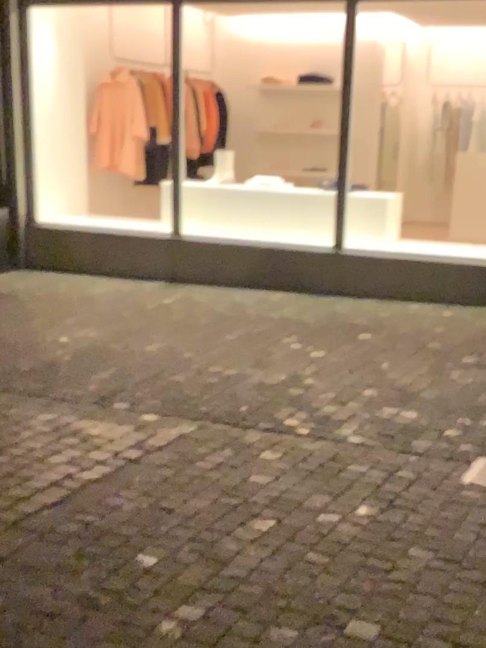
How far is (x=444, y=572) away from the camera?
309cm

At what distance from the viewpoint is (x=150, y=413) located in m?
4.85

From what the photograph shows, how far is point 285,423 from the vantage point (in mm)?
4745

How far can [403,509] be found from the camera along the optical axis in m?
3.65

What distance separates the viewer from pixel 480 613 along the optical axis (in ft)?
9.20

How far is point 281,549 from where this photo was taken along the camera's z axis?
327 cm

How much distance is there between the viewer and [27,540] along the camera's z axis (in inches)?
131
